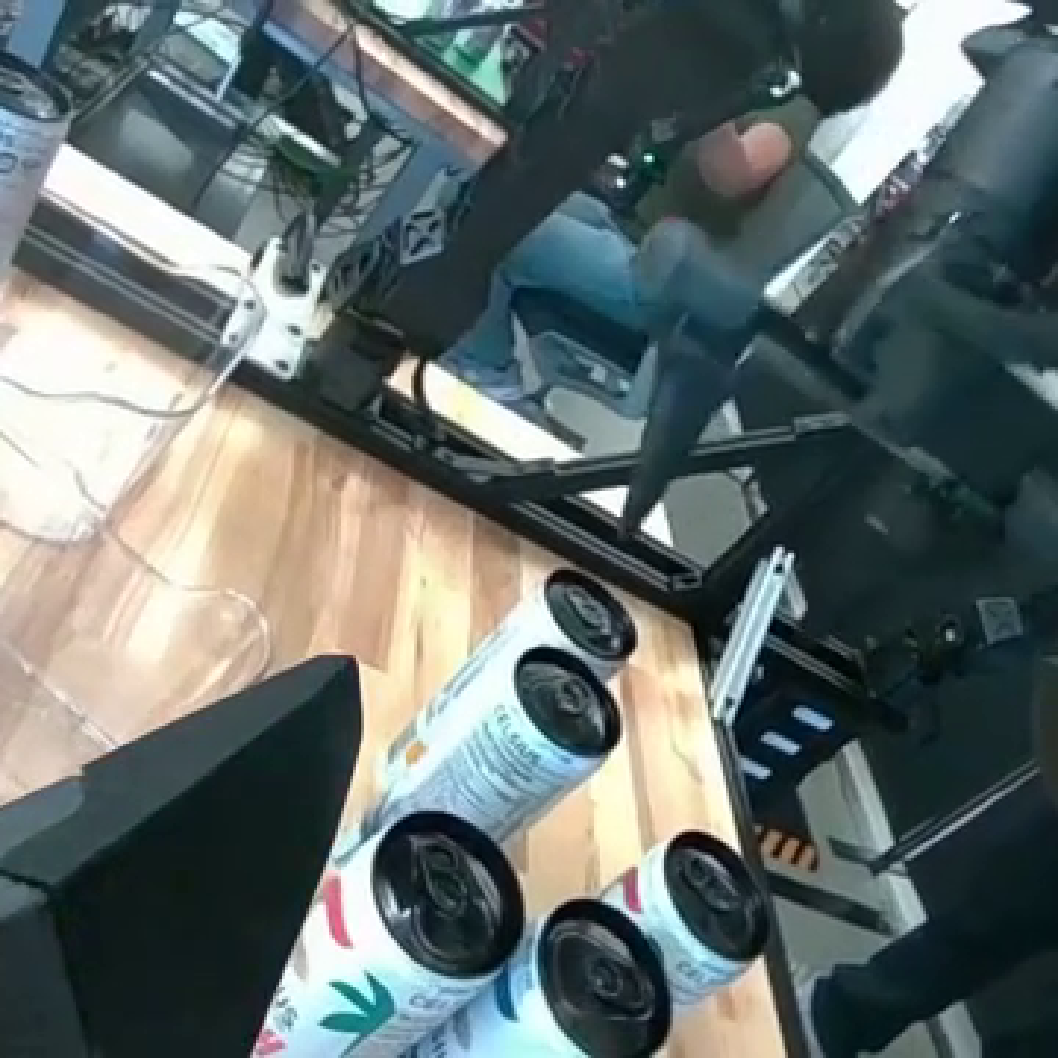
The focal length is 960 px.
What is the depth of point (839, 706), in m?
0.926
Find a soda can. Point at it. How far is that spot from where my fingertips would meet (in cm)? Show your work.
Where the fingertips would meet: pixel (711, 703), depth ≈ 11.0 cm
Soda can: pixel (692, 897), depth ≈ 36.4 cm
Ahead = object depth - fingertip depth = 36.4 - 11.0 = 25.4 cm
Right of the fingertips ≈ 1.6 cm
Down from the fingertips ≈ 11.9 cm
Total distance = √(ahead² + right² + down²) = √(25.4² + 1.6² + 11.9²) = 28.1 cm
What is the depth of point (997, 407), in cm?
26.7
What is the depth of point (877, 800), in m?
2.587
